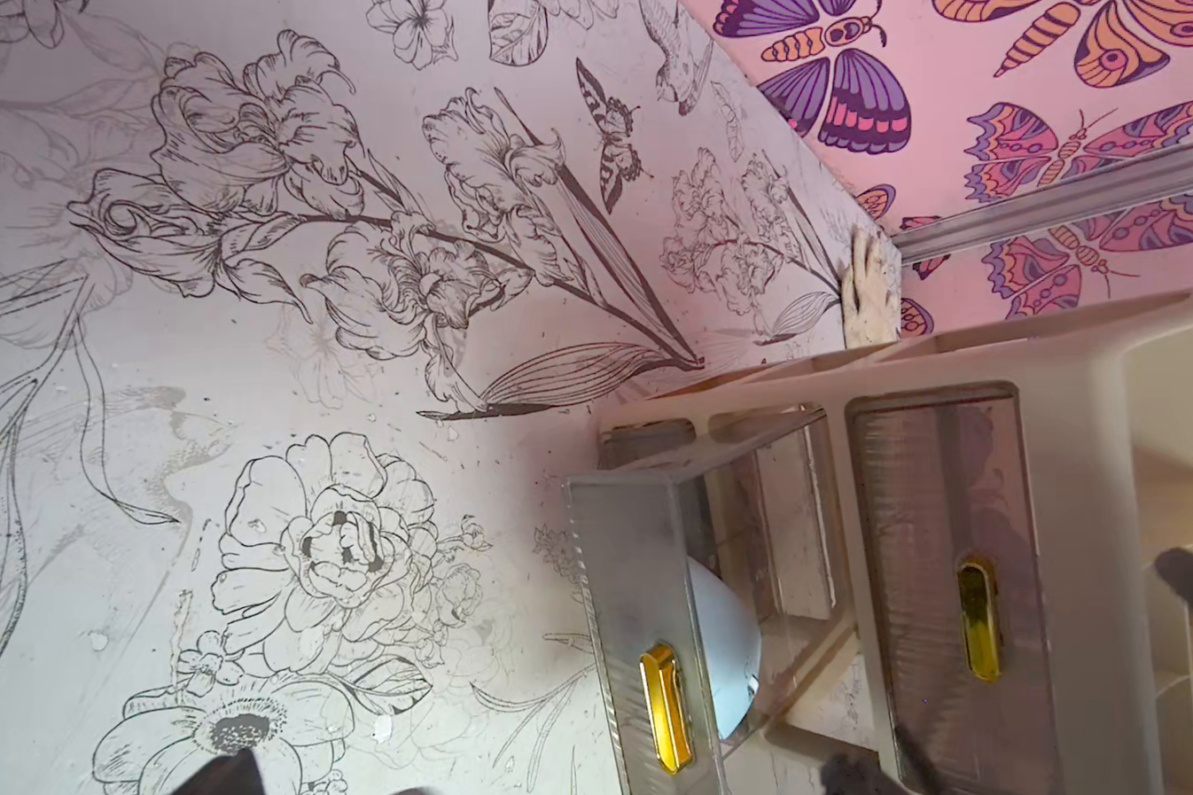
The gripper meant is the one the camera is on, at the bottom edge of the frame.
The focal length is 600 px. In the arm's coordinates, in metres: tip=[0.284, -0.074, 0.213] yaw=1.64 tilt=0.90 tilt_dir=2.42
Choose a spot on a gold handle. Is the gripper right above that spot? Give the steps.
Gold handle: pixel (658, 667)
Spot straight below the gripper: (215, 633)
Gap right in the picture ≈ 0.131 m
Gap up in the picture ≈ -0.013 m
Picture right, in the arm's axes = (cos(yaw), sin(yaw)) = (cos(1.64), sin(1.64)) = (-0.069, 0.998)
Picture up, in the arm's axes = (-sin(yaw), cos(yaw)) = (-0.998, -0.069)
Move = gap right × picture right + gap up × picture up = 0.131 × (-0.069, 0.998) + (-0.013) × (-0.998, -0.069) = (0.004, 0.132) m
Target = tip + move = (0.284, -0.074) + (0.004, 0.132) = (0.288, 0.058) m
Length of the move = √(0.004² + 0.132²) = 0.132 m
Lined up (within 0.02 m)? 0.132 ≥ 0.02, so no
